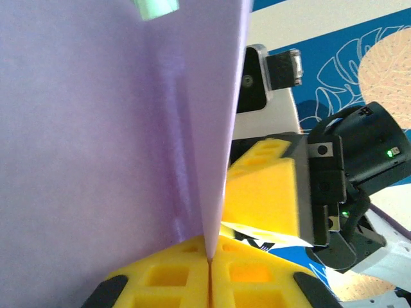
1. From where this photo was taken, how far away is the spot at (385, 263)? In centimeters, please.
Somewhere near 26.3 cm.
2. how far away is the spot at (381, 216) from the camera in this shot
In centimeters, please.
Looks like 30.0 cm.
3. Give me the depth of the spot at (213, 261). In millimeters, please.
Somewhere near 70 mm.
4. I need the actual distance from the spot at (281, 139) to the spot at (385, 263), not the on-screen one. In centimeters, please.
They're about 22.5 cm apart.
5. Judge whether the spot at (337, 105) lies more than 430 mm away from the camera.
yes
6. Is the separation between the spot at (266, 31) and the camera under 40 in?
yes
